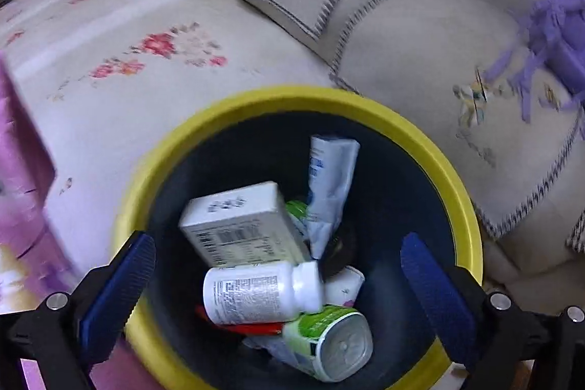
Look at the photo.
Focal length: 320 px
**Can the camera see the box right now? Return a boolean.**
true

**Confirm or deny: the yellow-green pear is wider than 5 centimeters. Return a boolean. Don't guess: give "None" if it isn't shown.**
None

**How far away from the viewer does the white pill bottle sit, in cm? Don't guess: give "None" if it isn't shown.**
approximately 20.0 centimeters

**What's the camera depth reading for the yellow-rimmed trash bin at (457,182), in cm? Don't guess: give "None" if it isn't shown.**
approximately 19.0 centimeters

